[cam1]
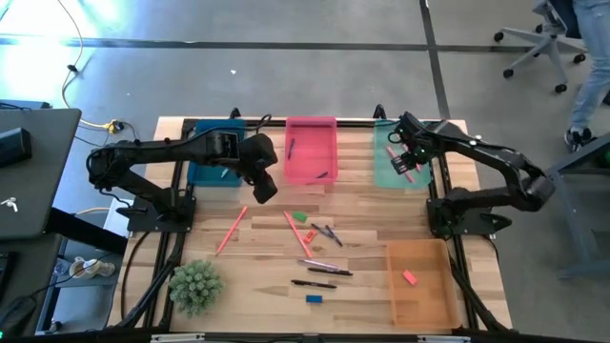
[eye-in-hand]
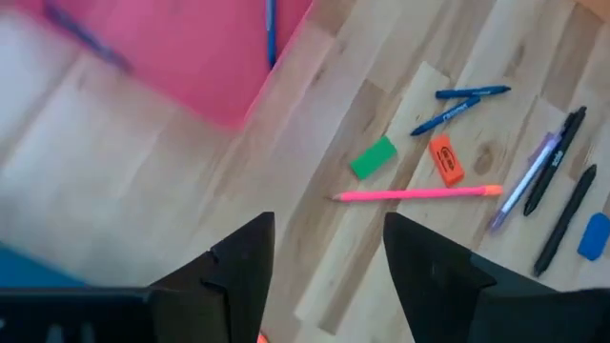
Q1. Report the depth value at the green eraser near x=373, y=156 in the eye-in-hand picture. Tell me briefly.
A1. 29.4 cm from the camera.

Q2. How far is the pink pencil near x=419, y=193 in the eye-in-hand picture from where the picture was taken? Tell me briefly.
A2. The depth is 29.9 cm.

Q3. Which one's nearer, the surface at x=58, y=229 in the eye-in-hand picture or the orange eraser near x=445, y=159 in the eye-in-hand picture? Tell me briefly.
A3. Going with the surface at x=58, y=229 in the eye-in-hand picture.

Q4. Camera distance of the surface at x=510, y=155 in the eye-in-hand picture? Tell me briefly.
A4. Maybe 32.5 cm.

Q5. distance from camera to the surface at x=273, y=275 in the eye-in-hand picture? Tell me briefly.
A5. The surface at x=273, y=275 in the eye-in-hand picture sits about 27.3 cm away.

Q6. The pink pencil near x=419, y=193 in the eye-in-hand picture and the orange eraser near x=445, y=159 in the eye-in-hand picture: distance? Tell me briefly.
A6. Roughly 4.5 cm in a straight line.

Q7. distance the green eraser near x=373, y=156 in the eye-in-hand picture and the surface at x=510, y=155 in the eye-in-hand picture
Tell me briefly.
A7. Around 15.6 cm, point to point.

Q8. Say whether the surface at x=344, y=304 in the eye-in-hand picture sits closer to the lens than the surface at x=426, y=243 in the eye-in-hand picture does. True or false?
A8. False.

